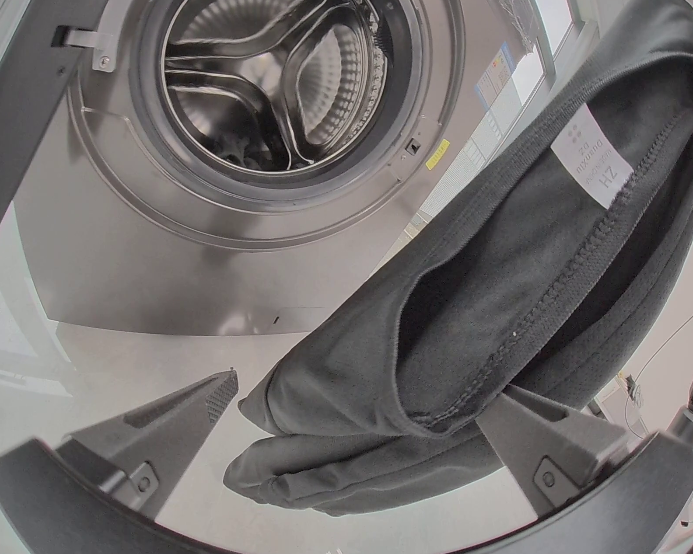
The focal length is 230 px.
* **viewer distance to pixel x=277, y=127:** 43 centimetres.
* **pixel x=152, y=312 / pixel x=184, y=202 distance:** 20 centimetres.
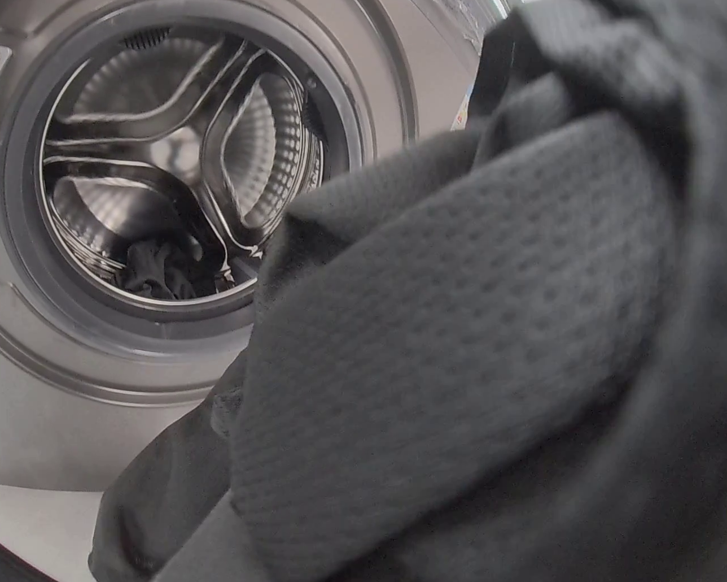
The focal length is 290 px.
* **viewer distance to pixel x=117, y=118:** 29 centimetres.
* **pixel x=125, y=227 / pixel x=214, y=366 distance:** 32 centimetres.
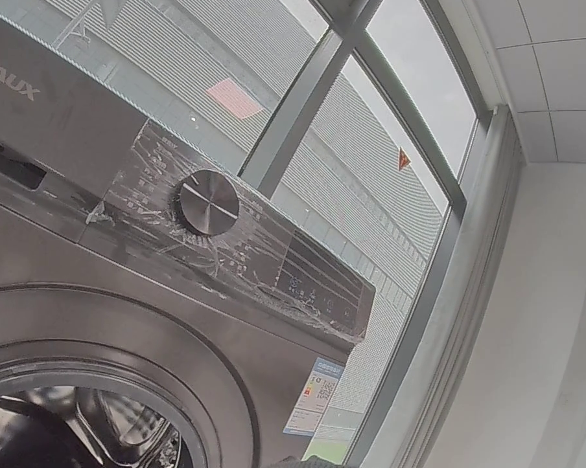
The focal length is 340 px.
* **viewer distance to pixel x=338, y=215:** 155 centimetres.
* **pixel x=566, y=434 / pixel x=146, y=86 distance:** 296 centimetres.
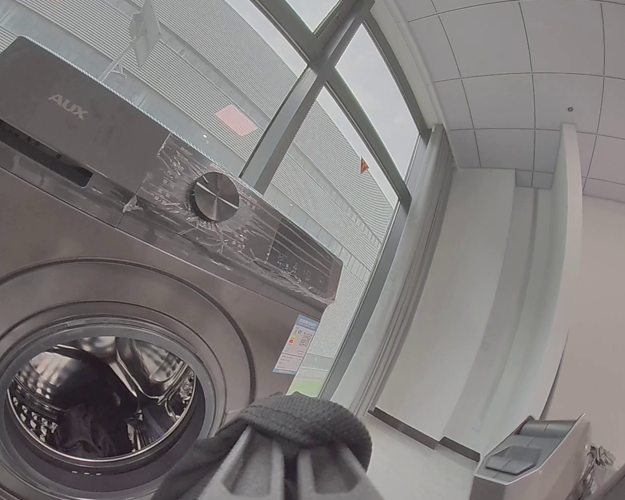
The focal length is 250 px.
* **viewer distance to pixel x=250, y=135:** 120 centimetres.
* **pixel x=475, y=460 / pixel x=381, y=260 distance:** 206 centimetres.
